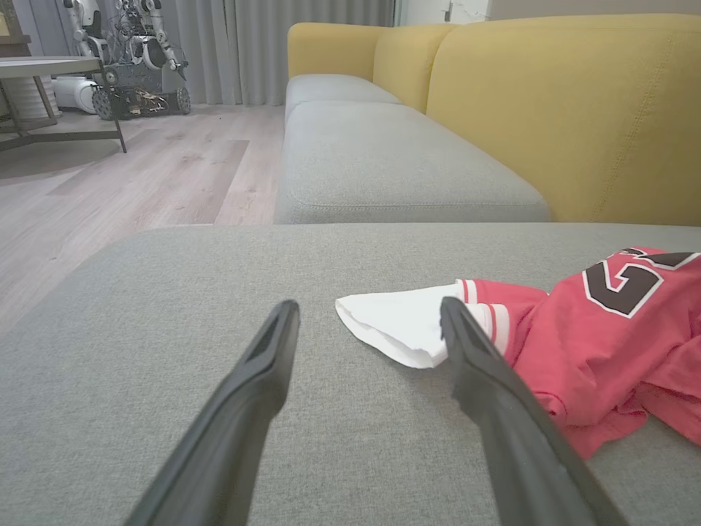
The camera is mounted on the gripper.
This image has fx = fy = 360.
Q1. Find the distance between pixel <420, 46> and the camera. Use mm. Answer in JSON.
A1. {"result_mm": 1641}

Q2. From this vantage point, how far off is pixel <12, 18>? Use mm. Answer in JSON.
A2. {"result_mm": 2341}

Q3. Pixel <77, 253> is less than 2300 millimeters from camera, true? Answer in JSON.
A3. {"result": true}

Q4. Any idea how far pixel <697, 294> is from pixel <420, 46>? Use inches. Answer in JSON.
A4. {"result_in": 68.3}

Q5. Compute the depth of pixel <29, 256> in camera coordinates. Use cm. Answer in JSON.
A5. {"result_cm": 110.4}

